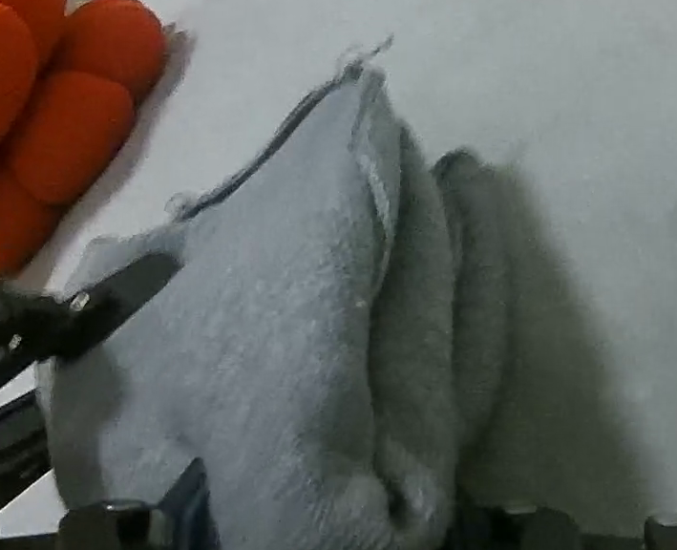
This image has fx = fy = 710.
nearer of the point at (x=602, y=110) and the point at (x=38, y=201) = the point at (x=602, y=110)
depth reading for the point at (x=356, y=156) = 6.0 inches
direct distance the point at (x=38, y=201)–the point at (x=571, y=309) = 21.1 inches
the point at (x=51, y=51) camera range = 22.9 inches
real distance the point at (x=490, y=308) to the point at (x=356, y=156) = 2.0 inches
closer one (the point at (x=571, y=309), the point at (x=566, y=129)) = the point at (x=571, y=309)
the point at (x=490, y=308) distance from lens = 6.8 inches
